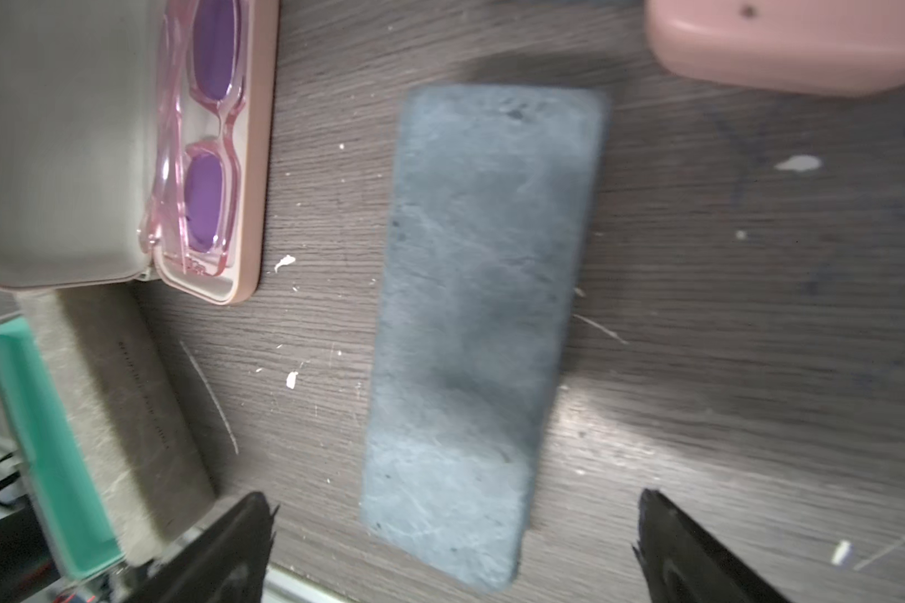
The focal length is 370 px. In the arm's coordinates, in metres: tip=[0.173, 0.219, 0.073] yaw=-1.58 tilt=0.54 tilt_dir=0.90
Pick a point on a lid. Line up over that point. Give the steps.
Lid: pixel (54, 161)
Where the gripper would land: (506, 452)
Offset right in the image ≈ -0.214 m
Offset up in the image ≈ 0.096 m
Image right, in the arm's axes = (cos(yaw), sin(yaw)) = (cos(-1.58), sin(-1.58)) = (-0.009, -1.000)
Image up, in the arm's axes = (-sin(yaw), cos(yaw)) = (1.000, -0.009)
Move = offset right * image right + offset up * image up = -0.214 * (-0.009, -1.000) + 0.096 * (1.000, -0.009) = (0.098, 0.213) m
Target = tip + move = (0.173, 0.219) + (0.098, 0.213) = (0.271, 0.432) m
Length of the move = sqrt(0.098^2 + 0.213^2) = 0.234 m
Lined up before moving (within 0.02 m)? 0.234 >= 0.02, so no
